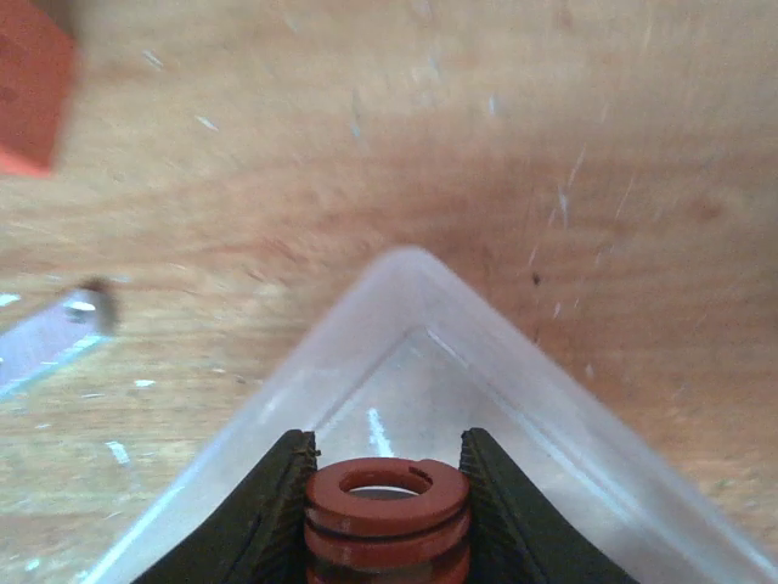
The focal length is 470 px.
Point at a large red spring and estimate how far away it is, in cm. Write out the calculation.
Pixel: (409, 540)
Opposite edges: (306, 520), (469, 520)
Size in the image = 469 - 306 = 163 px
True size: about 2.6 cm
Distance = focal length * true size / size in the image = 470 * 2.6 / 163 = 7.5 cm
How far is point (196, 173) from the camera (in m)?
0.180
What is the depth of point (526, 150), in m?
0.167
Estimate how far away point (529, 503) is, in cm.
6.3
